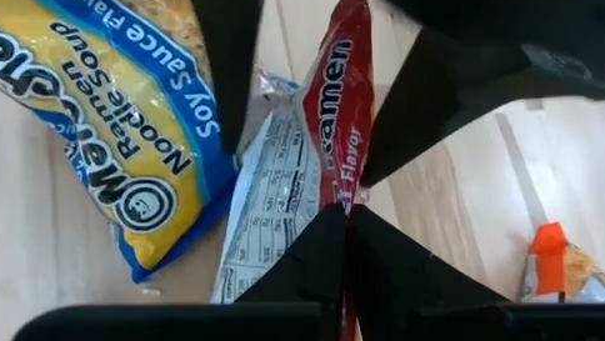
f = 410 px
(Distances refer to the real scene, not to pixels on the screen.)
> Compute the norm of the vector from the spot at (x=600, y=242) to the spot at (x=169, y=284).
26.0cm
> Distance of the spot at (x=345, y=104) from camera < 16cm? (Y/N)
Y
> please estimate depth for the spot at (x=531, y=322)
3.5cm
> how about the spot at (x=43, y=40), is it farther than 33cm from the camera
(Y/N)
N
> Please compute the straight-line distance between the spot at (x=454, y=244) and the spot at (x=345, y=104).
15.1cm
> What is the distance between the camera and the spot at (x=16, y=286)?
16.7cm
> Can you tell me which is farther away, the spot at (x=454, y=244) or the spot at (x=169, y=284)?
the spot at (x=454, y=244)
